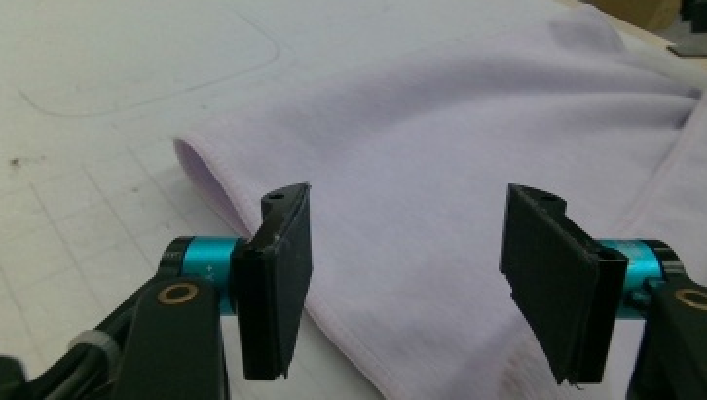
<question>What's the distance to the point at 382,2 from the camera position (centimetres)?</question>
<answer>Roughly 36.5 cm.</answer>
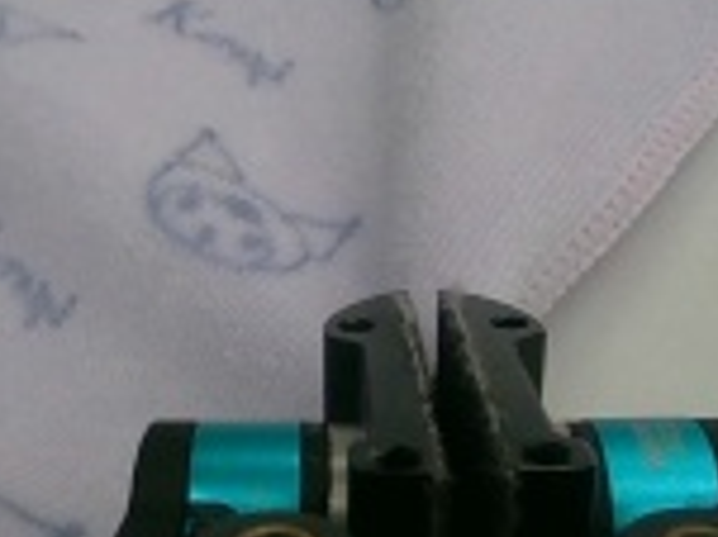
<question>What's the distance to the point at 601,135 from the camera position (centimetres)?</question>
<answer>Roughly 13.8 cm.</answer>
